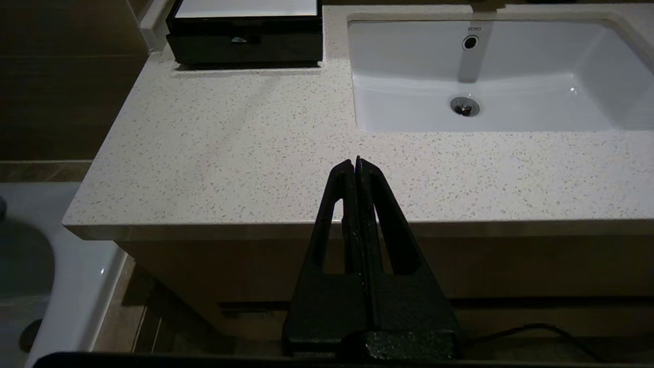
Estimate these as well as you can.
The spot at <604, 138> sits 41.5 cm from the camera.
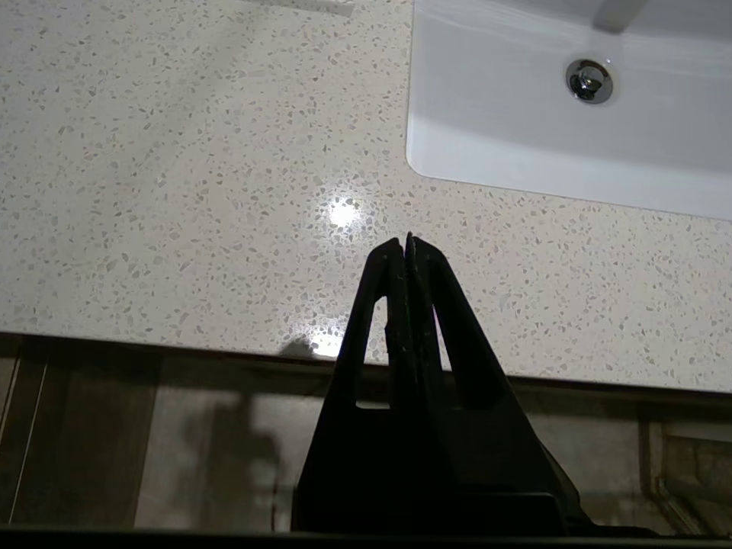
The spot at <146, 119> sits 31.9 cm from the camera.
